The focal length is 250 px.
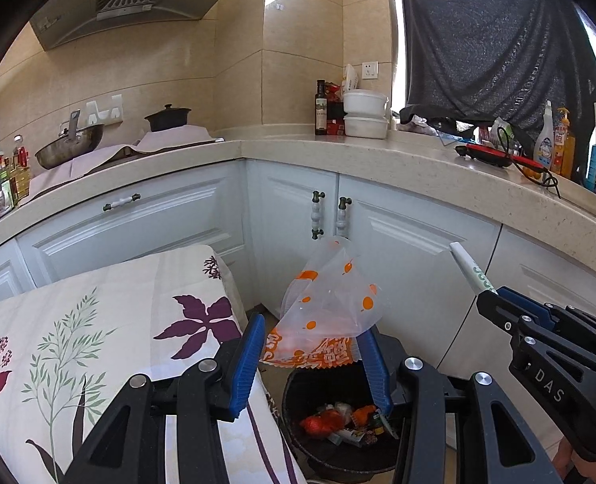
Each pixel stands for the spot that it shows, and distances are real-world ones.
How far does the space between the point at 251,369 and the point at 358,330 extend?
0.049 m

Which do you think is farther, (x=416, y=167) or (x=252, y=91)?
(x=252, y=91)

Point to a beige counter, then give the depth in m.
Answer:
(346,149), 0.437 m

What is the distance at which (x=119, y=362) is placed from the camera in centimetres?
20.4

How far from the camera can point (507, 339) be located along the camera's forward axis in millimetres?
293

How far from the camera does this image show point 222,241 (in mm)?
846

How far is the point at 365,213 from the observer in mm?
491

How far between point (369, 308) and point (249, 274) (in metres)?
0.913

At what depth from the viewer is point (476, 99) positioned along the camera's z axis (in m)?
0.624

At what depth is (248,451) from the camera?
0.140 metres

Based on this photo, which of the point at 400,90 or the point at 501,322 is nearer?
the point at 501,322

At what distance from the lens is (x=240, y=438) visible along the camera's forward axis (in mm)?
150

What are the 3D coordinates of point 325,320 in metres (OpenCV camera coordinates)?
(0.012, 0.034, 0.103)

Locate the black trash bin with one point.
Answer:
[302,440]

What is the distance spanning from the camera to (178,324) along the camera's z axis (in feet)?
0.887

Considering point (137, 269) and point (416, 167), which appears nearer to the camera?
point (416, 167)

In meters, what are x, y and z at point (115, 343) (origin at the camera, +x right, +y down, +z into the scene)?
(-0.237, 0.125, 0.229)

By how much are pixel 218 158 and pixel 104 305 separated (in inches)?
21.78

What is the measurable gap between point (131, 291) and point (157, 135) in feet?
2.067
